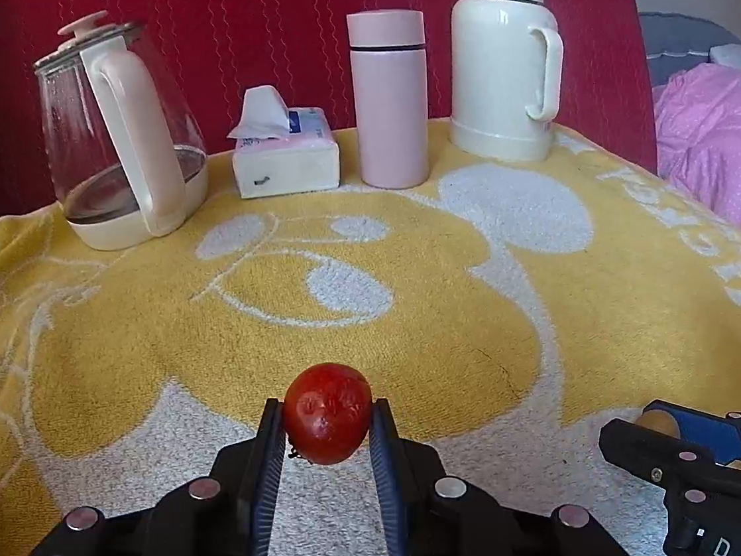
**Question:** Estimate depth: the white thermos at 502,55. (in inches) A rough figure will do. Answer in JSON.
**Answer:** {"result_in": 13}

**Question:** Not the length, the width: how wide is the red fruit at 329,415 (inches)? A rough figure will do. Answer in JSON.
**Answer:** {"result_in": 1}

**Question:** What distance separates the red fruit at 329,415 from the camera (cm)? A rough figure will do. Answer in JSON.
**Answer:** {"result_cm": 11}

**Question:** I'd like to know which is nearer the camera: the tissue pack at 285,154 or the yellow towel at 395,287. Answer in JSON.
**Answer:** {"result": "yellow towel"}

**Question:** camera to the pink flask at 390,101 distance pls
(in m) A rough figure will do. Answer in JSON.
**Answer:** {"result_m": 0.30}

